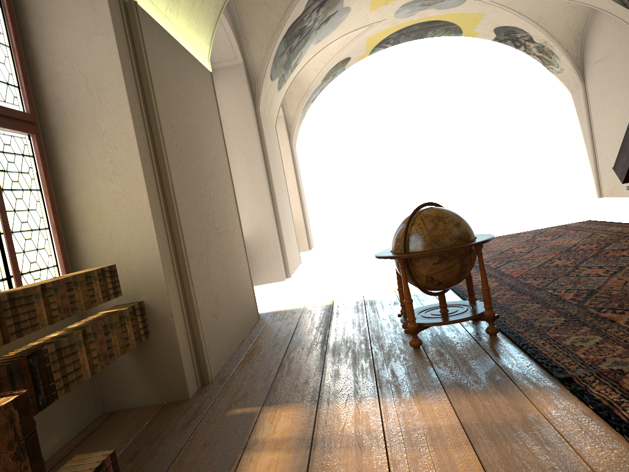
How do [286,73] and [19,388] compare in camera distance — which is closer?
[19,388]

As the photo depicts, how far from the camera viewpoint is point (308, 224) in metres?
21.8

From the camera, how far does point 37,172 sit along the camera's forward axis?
4.99 m

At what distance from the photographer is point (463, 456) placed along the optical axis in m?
3.23

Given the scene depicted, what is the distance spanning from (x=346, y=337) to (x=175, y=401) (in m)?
2.19

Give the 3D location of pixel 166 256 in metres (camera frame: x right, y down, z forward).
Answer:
(-1.46, 0.10, 5.35)

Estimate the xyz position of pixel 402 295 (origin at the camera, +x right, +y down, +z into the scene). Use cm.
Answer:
(102, 57, 632)

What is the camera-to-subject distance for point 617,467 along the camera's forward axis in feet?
9.27

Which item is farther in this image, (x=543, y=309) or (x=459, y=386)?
(x=543, y=309)

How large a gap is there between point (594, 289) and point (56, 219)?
6035 millimetres

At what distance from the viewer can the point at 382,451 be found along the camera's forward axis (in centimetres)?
348

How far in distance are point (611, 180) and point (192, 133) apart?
1765 cm

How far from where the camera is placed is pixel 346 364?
549 centimetres

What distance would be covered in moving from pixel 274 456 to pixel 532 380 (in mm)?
2051

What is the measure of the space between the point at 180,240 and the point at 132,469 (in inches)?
93.7

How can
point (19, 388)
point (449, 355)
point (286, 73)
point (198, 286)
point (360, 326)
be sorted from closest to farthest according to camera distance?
point (19, 388)
point (449, 355)
point (198, 286)
point (360, 326)
point (286, 73)

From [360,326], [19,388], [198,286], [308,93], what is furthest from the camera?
[308,93]

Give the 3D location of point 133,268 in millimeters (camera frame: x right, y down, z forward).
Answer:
(-1740, 211, 5238)

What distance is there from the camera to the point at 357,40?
19.1m

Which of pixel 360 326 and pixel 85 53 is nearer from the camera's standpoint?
pixel 85 53

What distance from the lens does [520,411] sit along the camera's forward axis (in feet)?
12.1

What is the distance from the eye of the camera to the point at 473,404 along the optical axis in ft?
12.9

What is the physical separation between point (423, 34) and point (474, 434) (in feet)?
67.2
